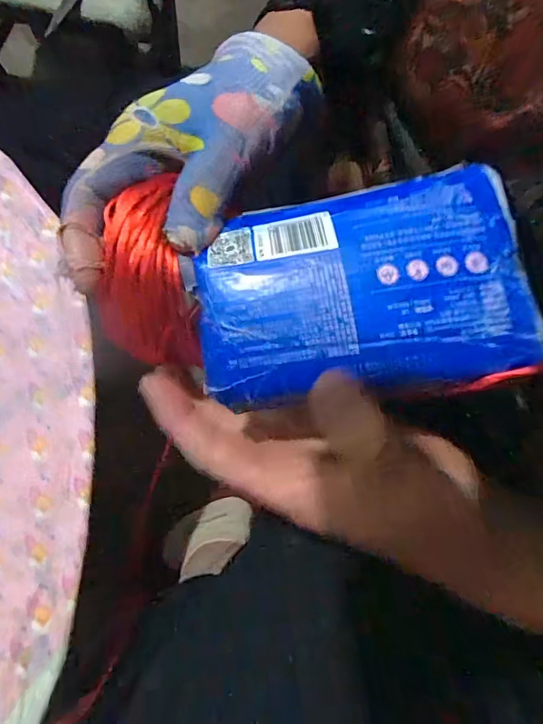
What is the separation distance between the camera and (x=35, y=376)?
1.082 ft

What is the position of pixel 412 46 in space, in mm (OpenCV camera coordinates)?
(64, -141, 186)

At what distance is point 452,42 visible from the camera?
169 millimetres

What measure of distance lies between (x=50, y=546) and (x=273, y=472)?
0.675 feet

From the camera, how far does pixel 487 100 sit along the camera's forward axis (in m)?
0.164

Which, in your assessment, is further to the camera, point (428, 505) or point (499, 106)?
point (428, 505)

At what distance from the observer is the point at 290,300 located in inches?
6.84

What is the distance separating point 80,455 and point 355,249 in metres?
0.258

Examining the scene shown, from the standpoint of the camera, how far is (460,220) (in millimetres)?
175

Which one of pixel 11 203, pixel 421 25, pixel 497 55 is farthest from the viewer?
pixel 11 203

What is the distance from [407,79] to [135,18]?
0.415 meters

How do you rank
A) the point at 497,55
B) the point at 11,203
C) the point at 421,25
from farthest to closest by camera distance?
the point at 11,203
the point at 421,25
the point at 497,55

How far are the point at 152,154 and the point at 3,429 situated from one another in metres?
0.248

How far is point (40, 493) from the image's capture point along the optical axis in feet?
1.089

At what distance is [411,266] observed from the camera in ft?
0.564

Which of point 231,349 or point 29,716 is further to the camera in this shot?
point 29,716

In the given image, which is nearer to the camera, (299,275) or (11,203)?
(299,275)

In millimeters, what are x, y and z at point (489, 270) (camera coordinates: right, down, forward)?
(79, -36, 175)

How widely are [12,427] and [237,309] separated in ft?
0.800

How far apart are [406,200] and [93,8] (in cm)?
47.2

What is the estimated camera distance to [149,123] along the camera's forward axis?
0.177 m

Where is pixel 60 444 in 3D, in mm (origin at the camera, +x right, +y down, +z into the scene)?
(-154, 55, 333)

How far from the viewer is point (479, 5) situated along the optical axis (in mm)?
158
